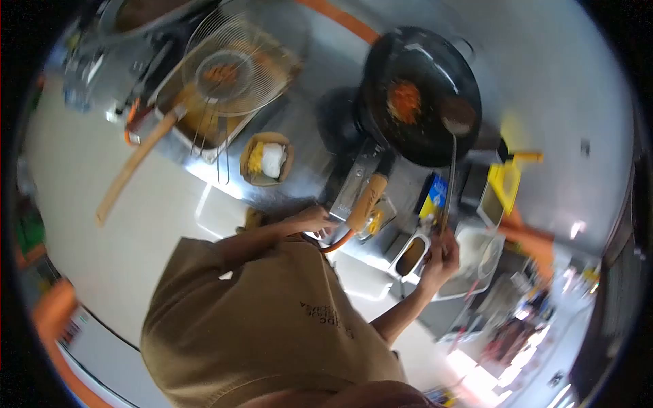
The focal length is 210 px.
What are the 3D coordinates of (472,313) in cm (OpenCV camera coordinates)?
(99.7, 75.7, 107.7)

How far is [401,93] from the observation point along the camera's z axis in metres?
0.51

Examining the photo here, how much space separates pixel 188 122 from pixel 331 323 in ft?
1.75

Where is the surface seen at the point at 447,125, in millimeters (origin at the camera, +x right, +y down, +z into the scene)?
(280, -195, 418)

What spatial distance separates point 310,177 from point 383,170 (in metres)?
0.25

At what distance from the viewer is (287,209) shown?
0.64 m

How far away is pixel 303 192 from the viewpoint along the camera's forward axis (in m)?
0.62

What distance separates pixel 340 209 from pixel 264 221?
26.3cm

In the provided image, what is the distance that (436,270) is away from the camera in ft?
1.20

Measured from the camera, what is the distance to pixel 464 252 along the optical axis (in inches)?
35.62

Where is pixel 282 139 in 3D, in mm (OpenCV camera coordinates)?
(-122, -168, 494)

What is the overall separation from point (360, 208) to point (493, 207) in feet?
3.00

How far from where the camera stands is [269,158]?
495mm

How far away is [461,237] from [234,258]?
94.2 centimetres

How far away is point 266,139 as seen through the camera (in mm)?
490

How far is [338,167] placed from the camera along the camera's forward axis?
0.66m

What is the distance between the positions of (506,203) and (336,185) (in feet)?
2.70

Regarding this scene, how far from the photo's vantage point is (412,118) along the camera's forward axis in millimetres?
535
